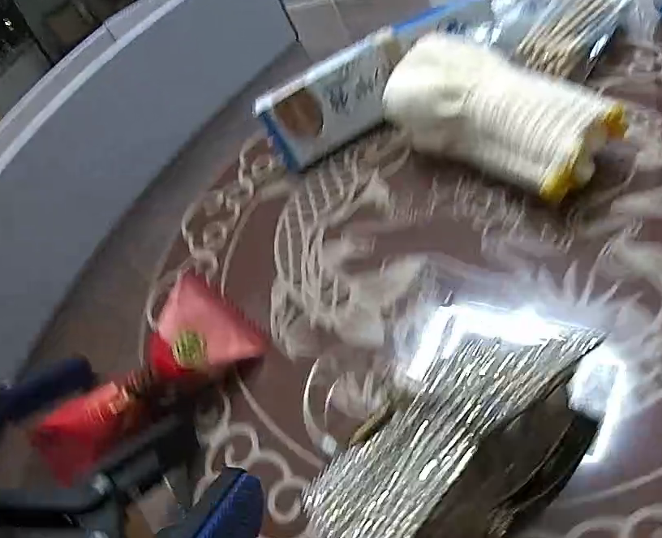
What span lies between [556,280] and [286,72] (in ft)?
0.990

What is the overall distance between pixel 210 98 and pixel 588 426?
339mm

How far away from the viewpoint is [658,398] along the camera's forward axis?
120 millimetres

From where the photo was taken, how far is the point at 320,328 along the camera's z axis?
0.656ft

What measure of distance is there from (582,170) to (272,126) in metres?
0.157

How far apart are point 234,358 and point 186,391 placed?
0.025m

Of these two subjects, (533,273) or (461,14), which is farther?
(461,14)

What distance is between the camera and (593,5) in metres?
0.226

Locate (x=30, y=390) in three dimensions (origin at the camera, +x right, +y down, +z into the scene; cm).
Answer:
(-16.0, 5.4, 21.7)

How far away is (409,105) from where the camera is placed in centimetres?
21.6

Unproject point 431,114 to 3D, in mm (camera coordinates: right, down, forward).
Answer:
(41, -69, 208)

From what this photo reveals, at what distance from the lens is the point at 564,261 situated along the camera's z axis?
16.5 centimetres

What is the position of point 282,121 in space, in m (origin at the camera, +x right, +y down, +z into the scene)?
(-0.028, -0.077, 0.252)

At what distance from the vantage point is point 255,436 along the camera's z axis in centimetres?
18.3

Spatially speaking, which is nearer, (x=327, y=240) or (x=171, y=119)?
(x=327, y=240)

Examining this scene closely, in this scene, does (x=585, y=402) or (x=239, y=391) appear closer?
(x=585, y=402)

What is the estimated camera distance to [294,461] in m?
0.168

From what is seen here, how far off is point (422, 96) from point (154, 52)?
0.210 meters

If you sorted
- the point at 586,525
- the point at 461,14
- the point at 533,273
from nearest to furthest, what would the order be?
the point at 586,525 < the point at 533,273 < the point at 461,14

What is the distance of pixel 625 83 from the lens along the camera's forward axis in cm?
21.3

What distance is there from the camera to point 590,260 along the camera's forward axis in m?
0.161

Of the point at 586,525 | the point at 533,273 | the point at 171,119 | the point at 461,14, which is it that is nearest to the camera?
the point at 586,525

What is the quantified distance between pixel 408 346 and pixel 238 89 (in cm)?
28.8
